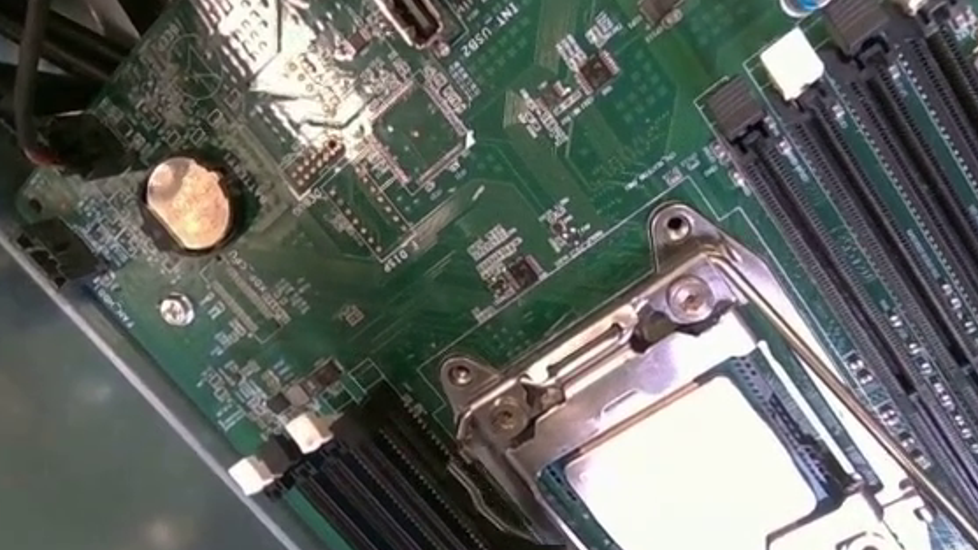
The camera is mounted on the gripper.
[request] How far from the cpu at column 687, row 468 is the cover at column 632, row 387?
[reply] My estimate is 0.022 meters.
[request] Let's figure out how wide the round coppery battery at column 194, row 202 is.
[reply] About 0.020 meters across.
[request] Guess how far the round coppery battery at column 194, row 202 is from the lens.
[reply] 0.147 meters.
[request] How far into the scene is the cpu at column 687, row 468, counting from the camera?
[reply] Maybe 0.146 meters.
